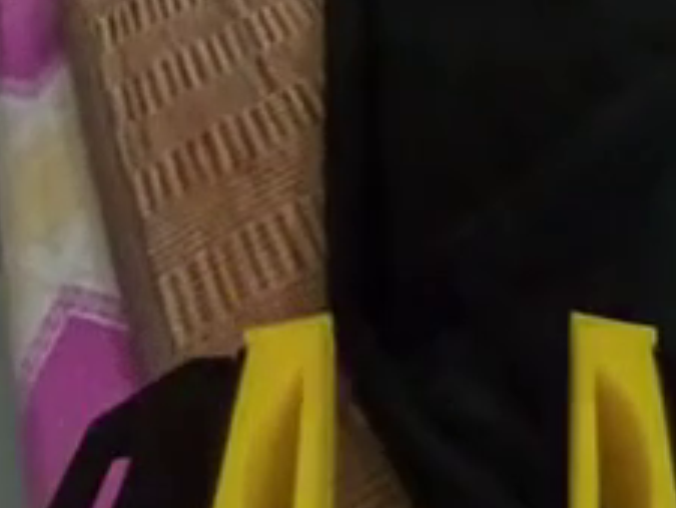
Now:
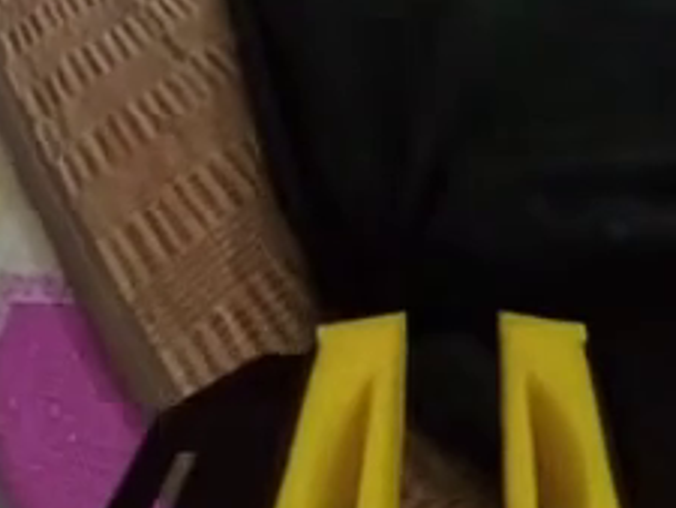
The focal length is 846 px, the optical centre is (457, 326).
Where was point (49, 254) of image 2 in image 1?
[111, 273]
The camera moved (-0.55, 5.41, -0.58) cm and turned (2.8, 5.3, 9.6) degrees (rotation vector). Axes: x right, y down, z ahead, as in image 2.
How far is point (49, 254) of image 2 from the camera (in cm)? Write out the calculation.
Same point in image 1: (111, 273)
Lens distortion: too large to triangulate
Estimated depth ≈ 35.9 cm
